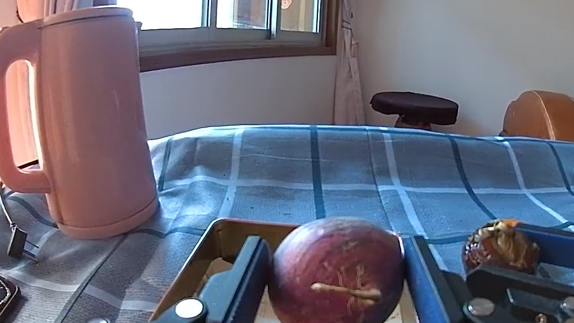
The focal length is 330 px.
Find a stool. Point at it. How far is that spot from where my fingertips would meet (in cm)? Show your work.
Where the fingertips would meet: at (334, 246), depth ≈ 13.1 cm
Stool: at (419, 110), depth ≈ 205.8 cm
Forward = object depth − fingertip depth = 205.8 − 13.1 = 192.7 cm
Right of the fingertips ≈ 53.4 cm
Down from the fingertips ≈ -35.0 cm
Straight-line distance = √(forward² + right² + down²) = √(192.7² + 53.4² + (-35.0)²) = 203.0 cm
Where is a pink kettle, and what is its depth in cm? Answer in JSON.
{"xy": [96, 178], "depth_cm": 26.9}
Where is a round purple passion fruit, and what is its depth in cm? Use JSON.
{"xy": [337, 272], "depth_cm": 9.7}
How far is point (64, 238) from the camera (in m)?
0.258
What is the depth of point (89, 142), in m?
0.260
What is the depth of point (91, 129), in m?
0.259
